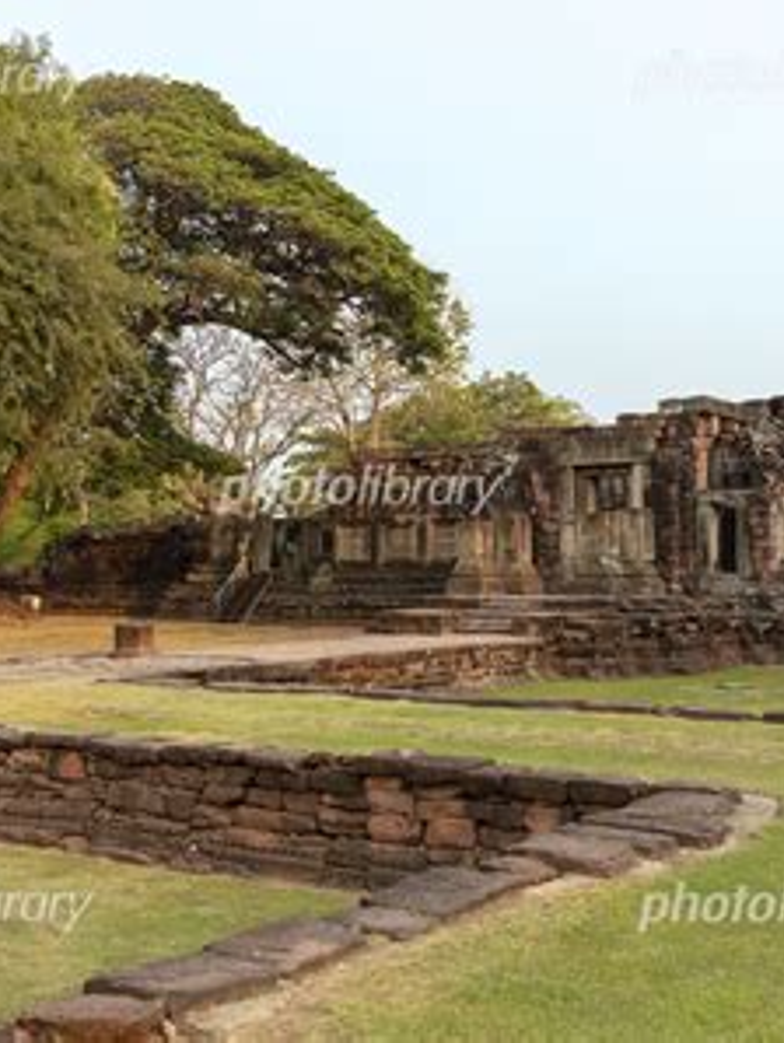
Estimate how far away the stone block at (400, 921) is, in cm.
505.5
